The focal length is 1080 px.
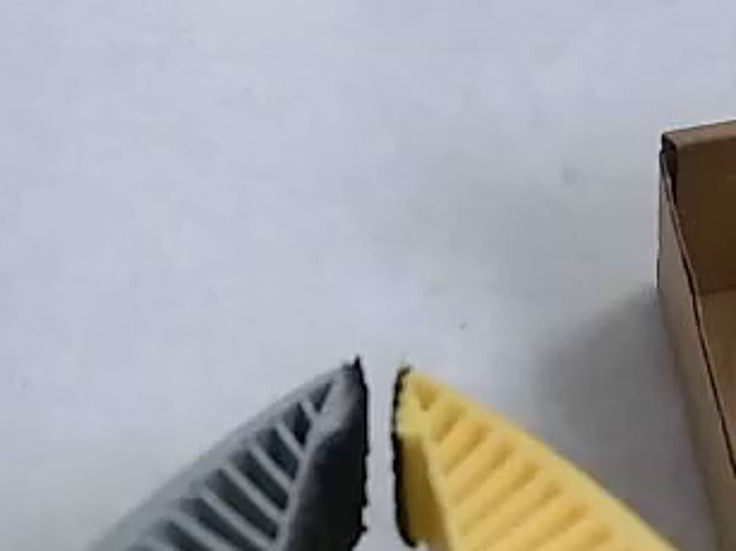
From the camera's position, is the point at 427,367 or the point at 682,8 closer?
the point at 427,367

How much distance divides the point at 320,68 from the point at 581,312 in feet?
0.38

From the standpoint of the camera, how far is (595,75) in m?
0.29

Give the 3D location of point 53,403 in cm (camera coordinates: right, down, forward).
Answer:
(-7.3, 3.0, 26.1)

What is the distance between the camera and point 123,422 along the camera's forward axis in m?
0.26

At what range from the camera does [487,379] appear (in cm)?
24.4

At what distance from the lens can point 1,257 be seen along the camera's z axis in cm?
29.2

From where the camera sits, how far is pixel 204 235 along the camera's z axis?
28.4 cm

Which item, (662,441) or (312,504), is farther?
(662,441)

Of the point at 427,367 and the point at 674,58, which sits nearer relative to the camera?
the point at 427,367

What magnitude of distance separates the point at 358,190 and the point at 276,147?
0.098 feet

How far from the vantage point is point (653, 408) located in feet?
0.76

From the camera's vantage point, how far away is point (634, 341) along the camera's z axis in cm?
24.2

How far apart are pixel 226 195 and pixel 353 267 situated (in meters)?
0.04

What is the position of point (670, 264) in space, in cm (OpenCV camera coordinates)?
(6.0, -0.2, 21.2)

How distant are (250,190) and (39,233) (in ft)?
0.19

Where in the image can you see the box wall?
(701, 267)

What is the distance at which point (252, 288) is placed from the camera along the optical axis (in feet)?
0.89
